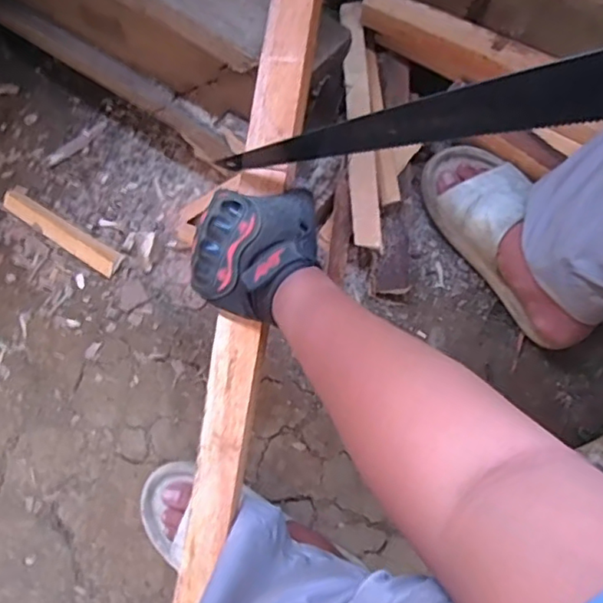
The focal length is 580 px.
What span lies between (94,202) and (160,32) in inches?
9.95

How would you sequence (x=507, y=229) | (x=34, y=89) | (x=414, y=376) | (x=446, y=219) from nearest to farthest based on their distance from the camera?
(x=414, y=376), (x=507, y=229), (x=446, y=219), (x=34, y=89)

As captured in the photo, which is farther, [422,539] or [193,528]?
[193,528]

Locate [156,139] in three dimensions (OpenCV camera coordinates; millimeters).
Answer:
(-204, -229, 836)

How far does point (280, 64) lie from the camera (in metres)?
0.543

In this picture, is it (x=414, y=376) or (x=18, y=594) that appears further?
(x=18, y=594)

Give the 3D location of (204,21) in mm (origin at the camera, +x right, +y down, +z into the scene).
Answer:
(-98, -284, 606)

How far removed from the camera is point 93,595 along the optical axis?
0.693 m

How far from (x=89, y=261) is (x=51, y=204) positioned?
0.098 metres

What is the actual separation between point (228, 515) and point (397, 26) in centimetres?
62.7

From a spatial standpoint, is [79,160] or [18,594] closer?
[18,594]

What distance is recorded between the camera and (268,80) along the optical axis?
1.779 feet

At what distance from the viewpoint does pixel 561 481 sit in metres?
0.256

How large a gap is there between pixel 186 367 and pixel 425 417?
1.609ft

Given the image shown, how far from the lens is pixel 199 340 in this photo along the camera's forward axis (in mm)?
764

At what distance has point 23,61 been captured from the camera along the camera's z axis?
33.46 inches

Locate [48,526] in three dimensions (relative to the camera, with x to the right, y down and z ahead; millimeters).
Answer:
(-315, 281, 714)

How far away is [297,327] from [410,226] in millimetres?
423

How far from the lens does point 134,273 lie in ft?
2.582

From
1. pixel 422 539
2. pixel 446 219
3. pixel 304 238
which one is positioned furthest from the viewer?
pixel 446 219

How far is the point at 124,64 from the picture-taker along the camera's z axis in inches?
29.29

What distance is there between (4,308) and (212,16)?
1.491 ft

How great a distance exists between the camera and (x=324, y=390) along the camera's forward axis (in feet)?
1.261
